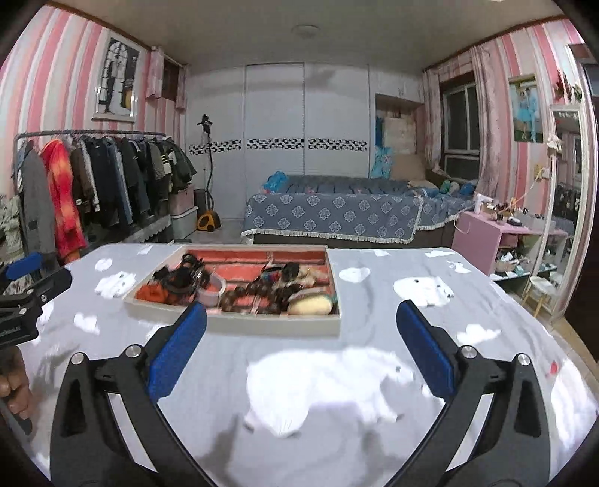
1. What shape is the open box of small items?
It is a shallow rectangle.
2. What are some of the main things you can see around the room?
A clothes rack, a bed, a mirror, a pink desk, framed pictures and a box of small items.
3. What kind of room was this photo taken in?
A bedroom with striped wallpaper.
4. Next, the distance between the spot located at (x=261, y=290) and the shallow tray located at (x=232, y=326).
It's about 3.8 inches.
